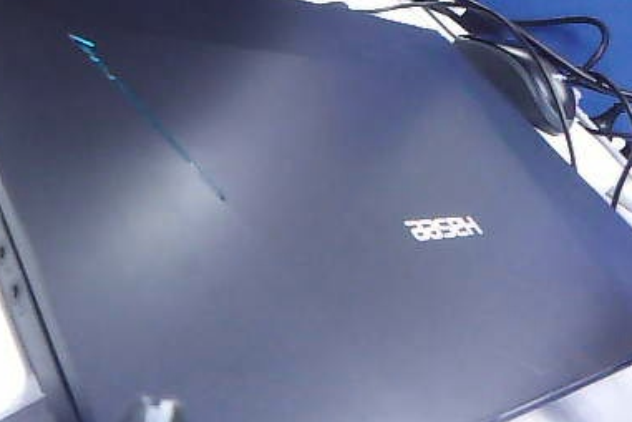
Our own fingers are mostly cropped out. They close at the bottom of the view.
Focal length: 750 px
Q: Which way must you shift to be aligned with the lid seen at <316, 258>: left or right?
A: right
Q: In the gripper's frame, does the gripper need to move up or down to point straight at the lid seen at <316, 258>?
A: down
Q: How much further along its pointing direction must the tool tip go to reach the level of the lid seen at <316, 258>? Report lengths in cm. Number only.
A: 13.9
